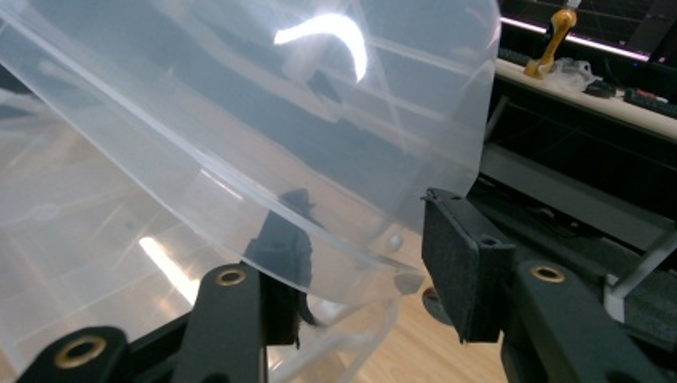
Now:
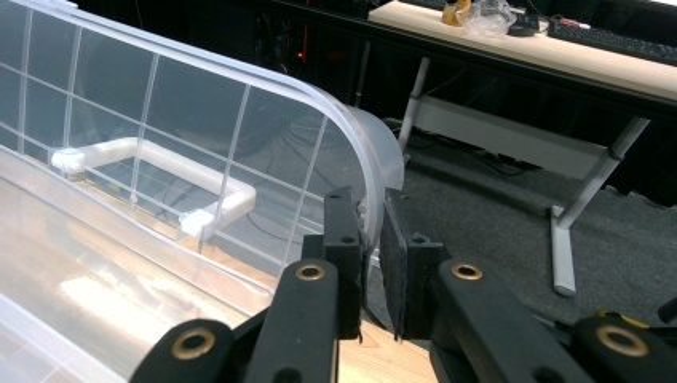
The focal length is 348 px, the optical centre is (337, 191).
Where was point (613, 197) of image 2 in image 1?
[676, 281]
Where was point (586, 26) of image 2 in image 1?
[663, 99]
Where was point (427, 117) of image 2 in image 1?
[490, 163]
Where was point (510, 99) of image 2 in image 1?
[575, 161]
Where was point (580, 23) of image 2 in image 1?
[657, 96]
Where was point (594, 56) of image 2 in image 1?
[671, 123]
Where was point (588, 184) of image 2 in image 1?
[650, 255]
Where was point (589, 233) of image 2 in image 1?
[647, 311]
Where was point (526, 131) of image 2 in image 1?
[588, 191]
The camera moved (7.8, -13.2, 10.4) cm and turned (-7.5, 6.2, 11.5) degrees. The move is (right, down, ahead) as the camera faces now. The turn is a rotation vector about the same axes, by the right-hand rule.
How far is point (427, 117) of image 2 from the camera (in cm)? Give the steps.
In image 1: (490, 163)
Lens distortion: small
Corrected for the turn = (490, 163) rotated by (7.5, -6.2, -11.5) degrees = (437, 93)
Parallax in y = 93 − 117 = -24 px
Pixels from centre = 93 − 191 = -98 px
Depth = (focal length × move down − pixels from centre × move ahead) / parallax = (348 × (-13.2) − (-98) × 10.4) / (-24) = (-4593.6 − (-1019.2)) / (-24) = -3574.4 / (-24) = 148.9 cm
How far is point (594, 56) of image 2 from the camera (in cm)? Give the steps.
In image 1: (671, 123)
Lens distortion: small
Corrected for the turn = (671, 123) rotated by (7.5, -6.2, -11.5) degrees = (595, 23)
Parallax in y = 23 − 56 = -33 px
Pixels from centre = 23 − 191 = -168 px
Depth = (focal length × move down − pixels from centre × move ahead) / parallax = (348 × (-13.2) − (-168) × 10.4) / (-33) = (-4593.6 − (-1747.2)) / (-33) = -2846.4 / (-33) = 86.3 cm
